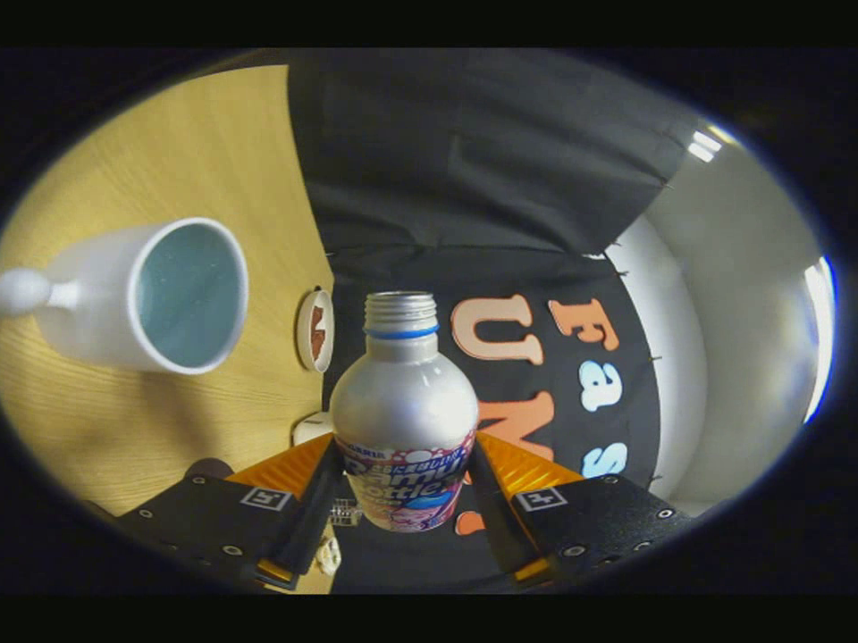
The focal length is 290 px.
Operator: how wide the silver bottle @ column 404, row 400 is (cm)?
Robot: 6.0
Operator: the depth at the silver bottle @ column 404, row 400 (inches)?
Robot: 4.1
